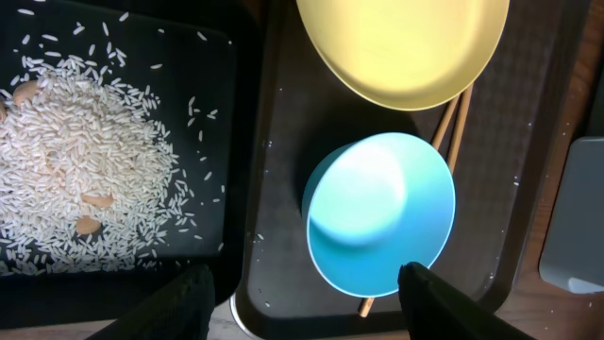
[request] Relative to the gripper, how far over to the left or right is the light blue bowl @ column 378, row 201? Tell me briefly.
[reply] From here, 2.5 inches to the right.
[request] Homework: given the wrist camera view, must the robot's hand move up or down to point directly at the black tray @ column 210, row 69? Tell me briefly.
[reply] Up from the camera's view.
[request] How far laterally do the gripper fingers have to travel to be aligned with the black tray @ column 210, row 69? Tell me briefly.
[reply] 2.4 inches to the left, approximately.
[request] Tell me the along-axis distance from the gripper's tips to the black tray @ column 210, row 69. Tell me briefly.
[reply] The black tray @ column 210, row 69: 5.6 inches.
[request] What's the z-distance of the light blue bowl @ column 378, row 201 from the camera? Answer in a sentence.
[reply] That's 10.3 inches.
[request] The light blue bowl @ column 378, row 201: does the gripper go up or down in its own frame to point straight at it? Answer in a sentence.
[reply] Go down.
